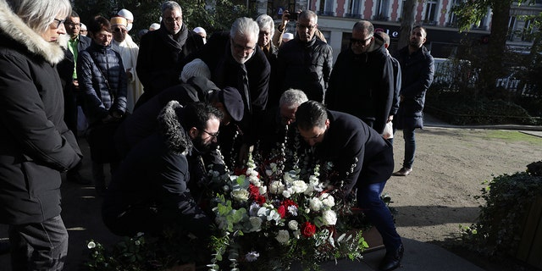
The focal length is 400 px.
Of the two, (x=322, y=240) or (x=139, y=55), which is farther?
(x=139, y=55)

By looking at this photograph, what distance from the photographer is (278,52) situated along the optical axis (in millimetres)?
4125

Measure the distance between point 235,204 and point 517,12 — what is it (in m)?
37.1

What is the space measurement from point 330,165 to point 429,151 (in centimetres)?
482

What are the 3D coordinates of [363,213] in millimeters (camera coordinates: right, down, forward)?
(710, 600, 3037)

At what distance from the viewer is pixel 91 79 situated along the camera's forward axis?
12.4ft

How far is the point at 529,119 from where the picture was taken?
10711mm

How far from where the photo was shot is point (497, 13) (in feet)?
39.9

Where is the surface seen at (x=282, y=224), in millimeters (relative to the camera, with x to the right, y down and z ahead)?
(66, 519, 2303)

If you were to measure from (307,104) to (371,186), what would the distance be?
0.84 metres

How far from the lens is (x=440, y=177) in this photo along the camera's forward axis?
543 cm

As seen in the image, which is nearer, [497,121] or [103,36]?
[103,36]

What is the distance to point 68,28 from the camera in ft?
14.8

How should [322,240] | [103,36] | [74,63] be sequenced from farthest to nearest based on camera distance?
[74,63], [103,36], [322,240]

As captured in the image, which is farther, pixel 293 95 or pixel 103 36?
pixel 103 36

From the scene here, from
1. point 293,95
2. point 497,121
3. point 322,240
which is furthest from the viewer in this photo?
point 497,121

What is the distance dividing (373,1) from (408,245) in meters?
30.0

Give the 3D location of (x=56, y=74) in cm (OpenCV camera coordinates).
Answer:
(-111, -31, 204)

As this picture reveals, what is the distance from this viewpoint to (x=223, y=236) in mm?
2236

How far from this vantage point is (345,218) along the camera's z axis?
112 inches

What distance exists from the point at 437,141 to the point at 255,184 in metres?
6.27

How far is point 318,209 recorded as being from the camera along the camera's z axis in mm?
2355

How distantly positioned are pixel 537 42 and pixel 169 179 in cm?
1342
